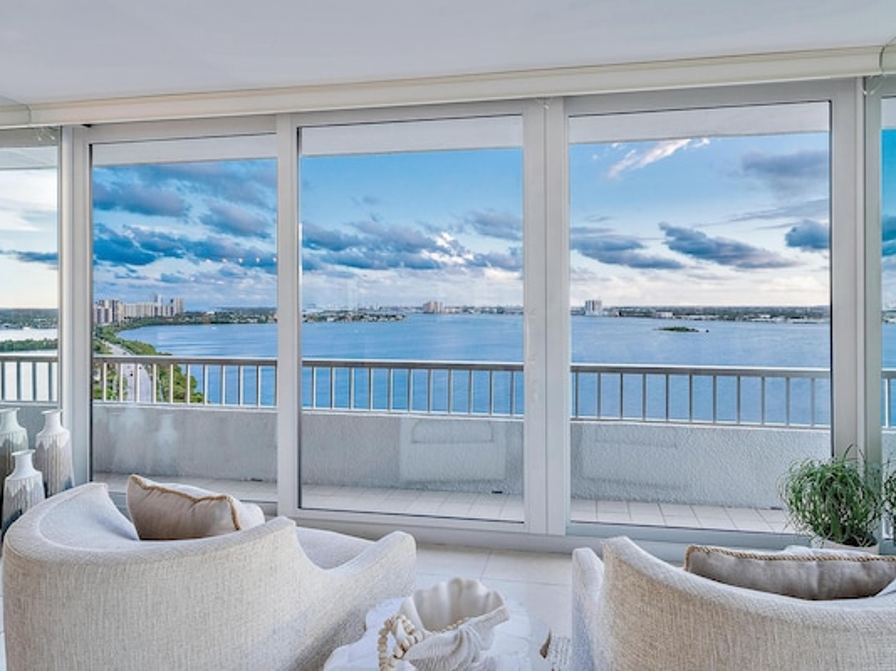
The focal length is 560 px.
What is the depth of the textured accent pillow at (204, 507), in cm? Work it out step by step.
Endpoints: (125, 495), (264, 523)
Physical size ≈ 40.1 cm
Size in pixels = √((264 - 125)² + (523 - 495)²) = 142 px
Distance from the camera = focal length · physical size / size in pixels = 560 · 40.1 / 142 = 158.1 cm
